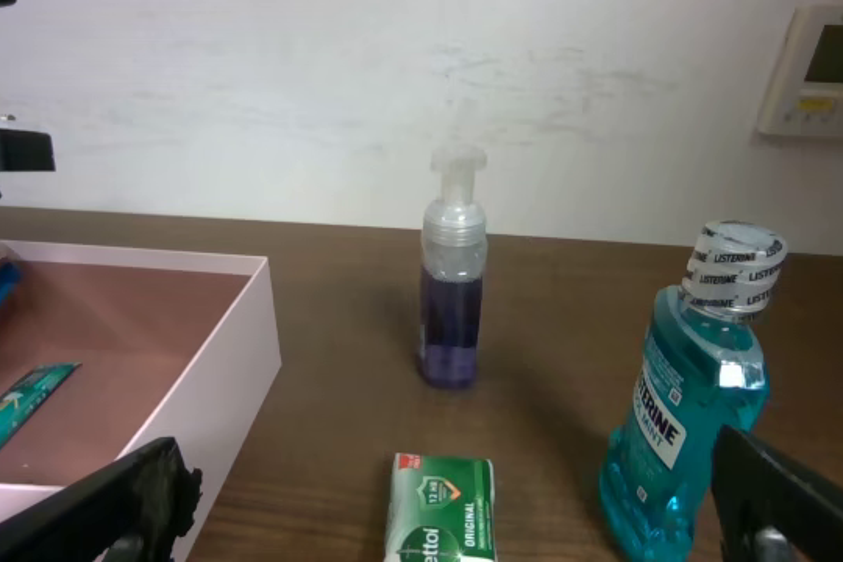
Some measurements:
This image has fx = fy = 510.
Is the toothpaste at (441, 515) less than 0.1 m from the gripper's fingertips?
No
